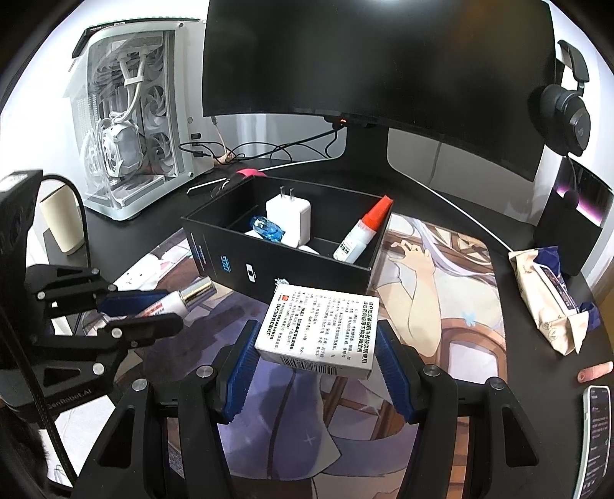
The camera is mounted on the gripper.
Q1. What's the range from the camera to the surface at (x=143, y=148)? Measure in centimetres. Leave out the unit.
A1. 41.9

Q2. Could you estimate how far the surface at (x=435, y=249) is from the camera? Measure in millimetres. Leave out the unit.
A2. 287

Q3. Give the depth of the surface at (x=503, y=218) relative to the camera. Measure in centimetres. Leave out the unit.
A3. 39.4

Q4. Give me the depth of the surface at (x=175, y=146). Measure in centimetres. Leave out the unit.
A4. 38.9

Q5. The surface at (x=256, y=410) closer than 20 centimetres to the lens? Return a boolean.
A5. True

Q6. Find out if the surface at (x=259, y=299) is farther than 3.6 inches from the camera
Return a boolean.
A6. True

